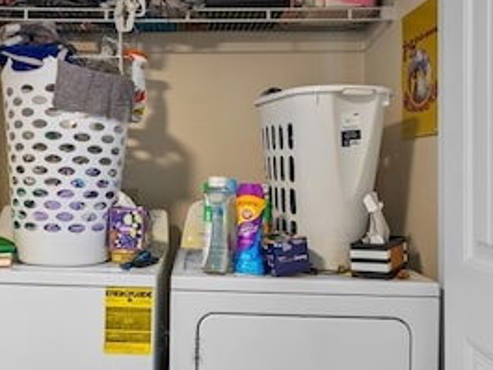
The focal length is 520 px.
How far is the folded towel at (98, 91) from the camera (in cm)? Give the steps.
Edges: (53, 85), (133, 100)
Actual size ≈ 21.4 cm
Size in the image = √((133 − 53)² + (100 − 85)²) = 81 px
Distance = focal length × actual size ÷ size in the image = 520 × 21.4 ÷ 81 = 137.4 cm
